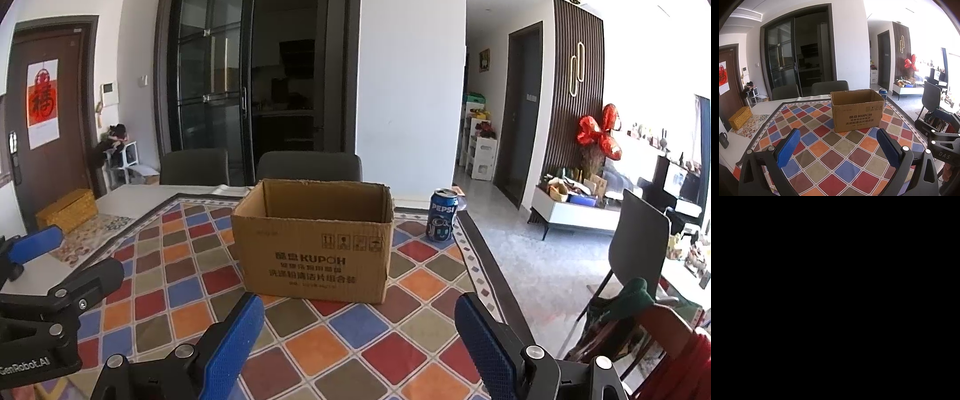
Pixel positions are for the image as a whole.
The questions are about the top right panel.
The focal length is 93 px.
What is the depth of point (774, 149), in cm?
6.3
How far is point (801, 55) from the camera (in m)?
3.149
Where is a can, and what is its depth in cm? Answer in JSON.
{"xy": [882, 92], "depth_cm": 58.9}
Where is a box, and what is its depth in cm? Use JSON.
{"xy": [857, 110], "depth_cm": 37.2}
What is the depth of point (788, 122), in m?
0.510
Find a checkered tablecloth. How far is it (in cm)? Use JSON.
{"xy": [824, 144], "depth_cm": 36.3}
